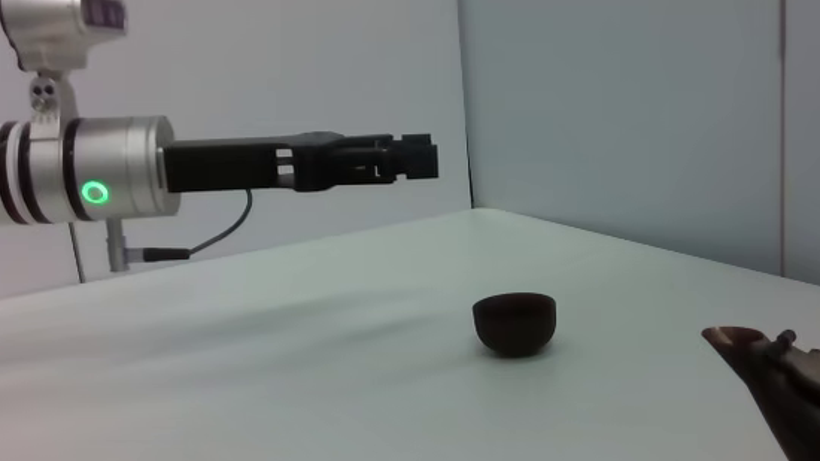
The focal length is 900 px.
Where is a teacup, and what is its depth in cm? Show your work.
Pixel: (515, 324)
Edges: (474, 325), (555, 325)
Size in the image = 555 - 474 = 81 px
Physical size: about 4.8 cm
Depth = focal length * physical size / size in the image = 900 * 4.8 / 81 = 53.3 cm
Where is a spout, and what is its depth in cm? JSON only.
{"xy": [795, 378], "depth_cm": 27.5}
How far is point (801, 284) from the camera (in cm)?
64.1
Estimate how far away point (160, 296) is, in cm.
73.2
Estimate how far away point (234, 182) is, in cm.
52.9
